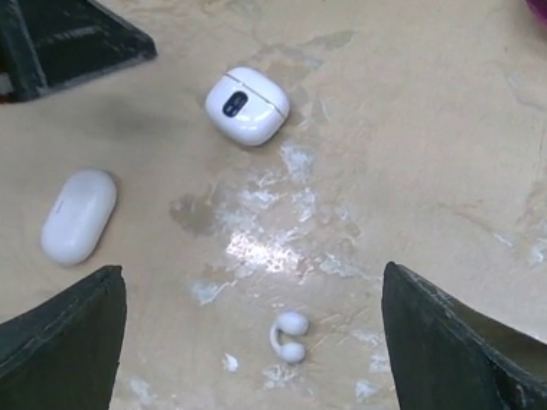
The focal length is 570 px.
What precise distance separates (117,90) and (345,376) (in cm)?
26.2

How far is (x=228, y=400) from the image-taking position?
1.061 ft

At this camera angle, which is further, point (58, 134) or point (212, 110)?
point (58, 134)

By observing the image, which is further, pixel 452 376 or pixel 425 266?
pixel 425 266

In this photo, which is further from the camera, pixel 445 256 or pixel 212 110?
pixel 212 110

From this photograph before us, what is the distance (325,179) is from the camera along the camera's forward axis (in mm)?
354

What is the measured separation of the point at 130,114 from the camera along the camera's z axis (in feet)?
1.35

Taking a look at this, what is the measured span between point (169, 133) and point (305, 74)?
4.01 inches

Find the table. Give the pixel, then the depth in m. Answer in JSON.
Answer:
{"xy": [361, 186], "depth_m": 0.346}

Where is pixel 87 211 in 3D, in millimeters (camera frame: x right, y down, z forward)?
(-120, 4, 364)

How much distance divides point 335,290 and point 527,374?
254mm

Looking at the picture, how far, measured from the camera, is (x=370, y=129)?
1.173 feet

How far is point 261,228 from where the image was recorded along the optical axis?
354 millimetres

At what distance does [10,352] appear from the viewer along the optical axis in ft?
0.28

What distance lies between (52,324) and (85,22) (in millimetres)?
227

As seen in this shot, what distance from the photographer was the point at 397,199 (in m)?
0.34

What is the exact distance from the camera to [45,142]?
0.42 meters

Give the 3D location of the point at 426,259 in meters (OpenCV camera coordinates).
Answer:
(0.086, 0.030, 0.322)
